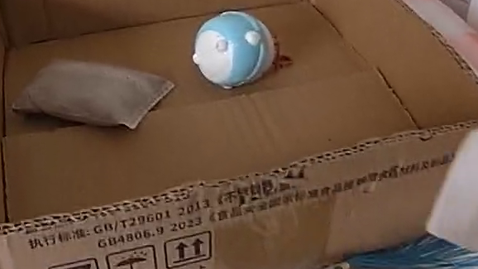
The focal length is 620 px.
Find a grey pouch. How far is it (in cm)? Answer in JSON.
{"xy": [90, 93], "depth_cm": 35.9}
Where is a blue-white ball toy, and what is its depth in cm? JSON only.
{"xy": [232, 45], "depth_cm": 35.9}
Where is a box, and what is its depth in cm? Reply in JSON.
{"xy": [311, 165], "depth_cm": 24.0}
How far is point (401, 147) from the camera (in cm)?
24.6
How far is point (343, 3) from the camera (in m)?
0.418
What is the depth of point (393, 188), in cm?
26.3
